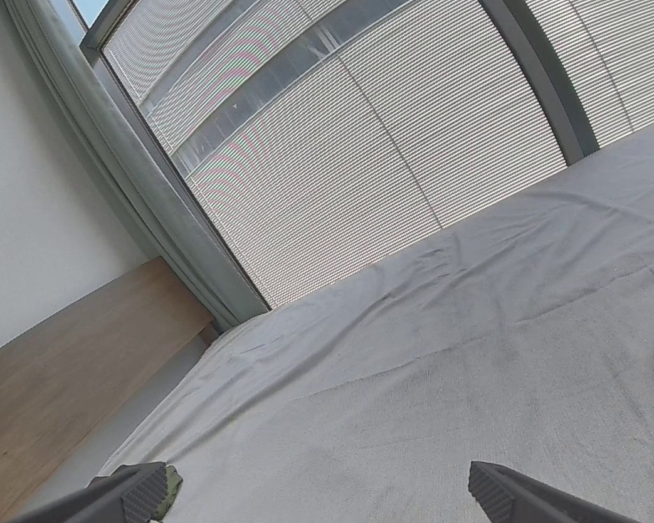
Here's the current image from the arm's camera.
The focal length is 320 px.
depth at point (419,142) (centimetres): 108.7
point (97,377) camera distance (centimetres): 90.2
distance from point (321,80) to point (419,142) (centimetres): 40.9
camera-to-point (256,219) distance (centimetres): 135.6
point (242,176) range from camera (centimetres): 131.8
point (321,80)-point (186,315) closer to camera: point (321,80)
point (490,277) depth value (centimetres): 55.4
